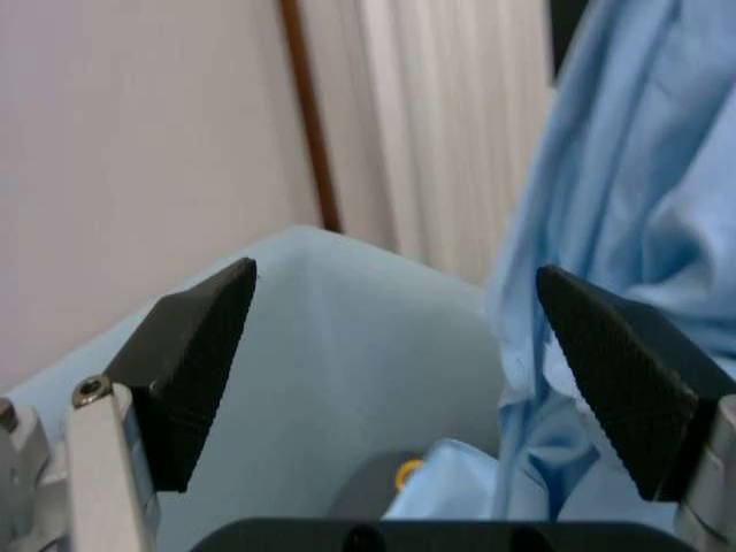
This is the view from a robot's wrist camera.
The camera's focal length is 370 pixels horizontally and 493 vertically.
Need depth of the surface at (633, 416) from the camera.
The camera is 9.0 cm from the surface at (633, 416).
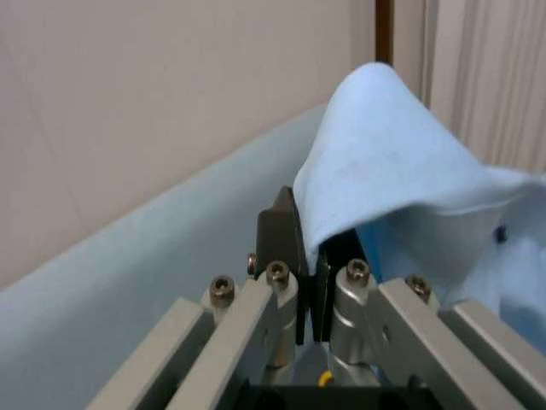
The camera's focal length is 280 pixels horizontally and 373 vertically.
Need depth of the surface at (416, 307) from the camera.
The camera is 7.5 cm from the surface at (416, 307).
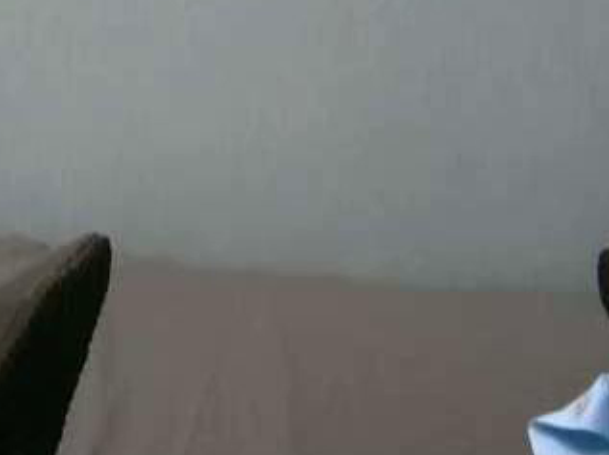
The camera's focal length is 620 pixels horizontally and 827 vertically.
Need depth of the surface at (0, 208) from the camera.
The camera is 69.3 cm from the surface at (0, 208).
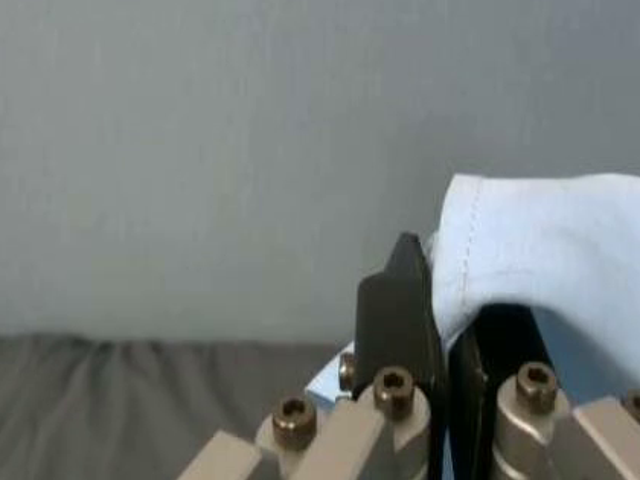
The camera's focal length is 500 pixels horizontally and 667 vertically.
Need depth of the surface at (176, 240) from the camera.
The camera is 48.4 cm from the surface at (176, 240).
